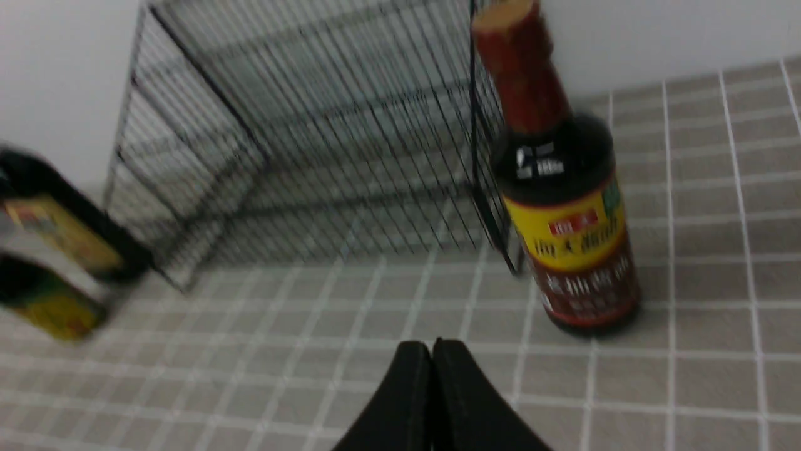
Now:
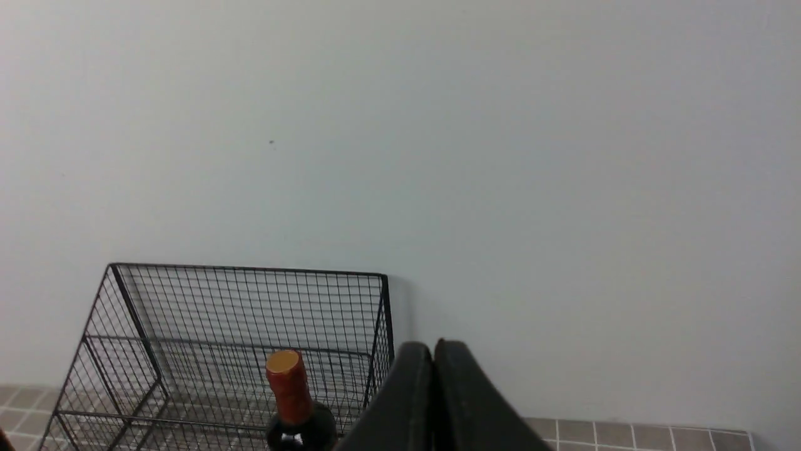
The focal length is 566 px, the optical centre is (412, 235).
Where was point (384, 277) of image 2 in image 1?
out of view
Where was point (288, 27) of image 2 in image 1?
out of view
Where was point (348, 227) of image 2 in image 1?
out of view
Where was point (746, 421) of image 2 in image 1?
out of view
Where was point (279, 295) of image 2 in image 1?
out of view
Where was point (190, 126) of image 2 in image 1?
out of view
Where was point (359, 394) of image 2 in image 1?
[481, 86]
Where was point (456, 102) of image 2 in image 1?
out of view
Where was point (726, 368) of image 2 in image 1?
out of view
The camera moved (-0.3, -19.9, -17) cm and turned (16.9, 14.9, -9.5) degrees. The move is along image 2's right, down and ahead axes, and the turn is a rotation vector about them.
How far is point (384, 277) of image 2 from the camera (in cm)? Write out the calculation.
Same point in image 1: out of view, so can't triangulate
Estimated depth ≈ 67.0 cm
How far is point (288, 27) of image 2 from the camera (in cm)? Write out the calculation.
Same point in image 1: out of view, so can't triangulate
Estimated depth ≈ 53.0 cm
